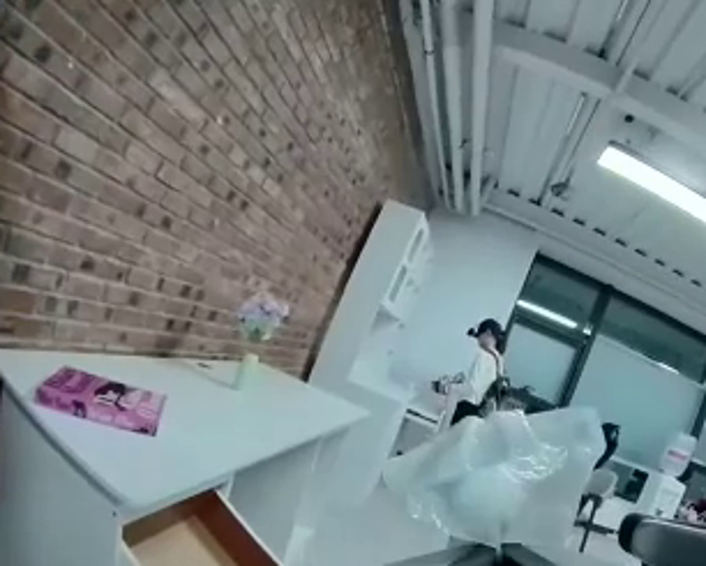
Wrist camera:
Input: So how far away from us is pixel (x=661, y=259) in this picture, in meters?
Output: About 2.857 m
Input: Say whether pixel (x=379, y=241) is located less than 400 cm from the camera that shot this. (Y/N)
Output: Y
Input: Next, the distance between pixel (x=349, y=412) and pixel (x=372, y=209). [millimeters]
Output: About 1522 mm
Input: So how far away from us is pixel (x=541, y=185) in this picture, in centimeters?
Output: About 321.4 cm
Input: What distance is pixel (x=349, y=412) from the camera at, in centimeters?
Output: About 148.1 cm
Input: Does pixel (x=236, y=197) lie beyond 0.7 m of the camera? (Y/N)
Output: Y
